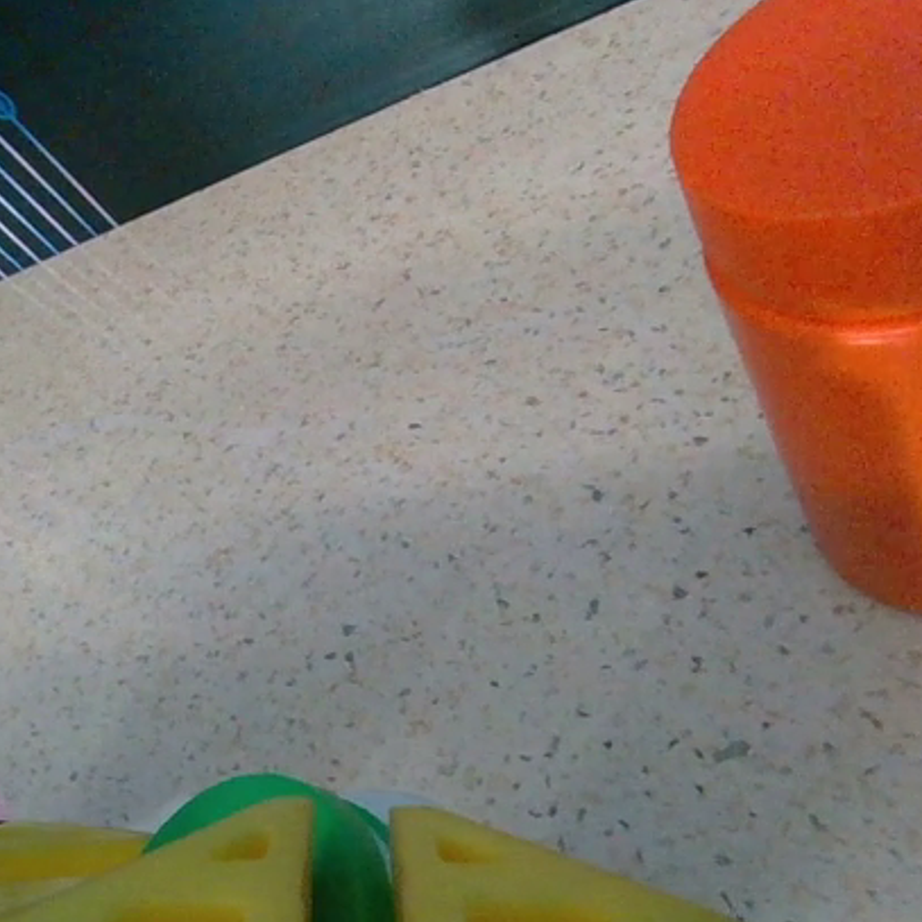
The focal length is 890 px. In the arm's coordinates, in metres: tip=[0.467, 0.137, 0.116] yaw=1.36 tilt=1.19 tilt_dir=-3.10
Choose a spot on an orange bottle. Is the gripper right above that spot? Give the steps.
Orange bottle: at (871, 130)
Where the gripper would land: (356, 852)
Gap right in the picture ≈ 0.072 m
Gap up in the picture ≈ 0.068 m
Picture right, in the arm's axes = (cos(yaw), sin(yaw)) = (cos(1.36), sin(1.36)) = (0.209, 0.978)
Picture up, in the arm's axes = (-sin(yaw), cos(yaw)) = (-0.978, 0.209)
Move = gap right · picture right + gap up · picture up = 0.072 · (0.209, 0.978) + 0.068 · (-0.978, 0.209) = (-0.051, 0.085) m
Target = tip + move = (0.467, 0.137) + (-0.051, 0.085) = (0.416, 0.222) m
Distance to move = √((-0.051)² + 0.085²) = 0.099 m
Lined up (within 0.02 m)? 0.099 ≥ 0.02, so no
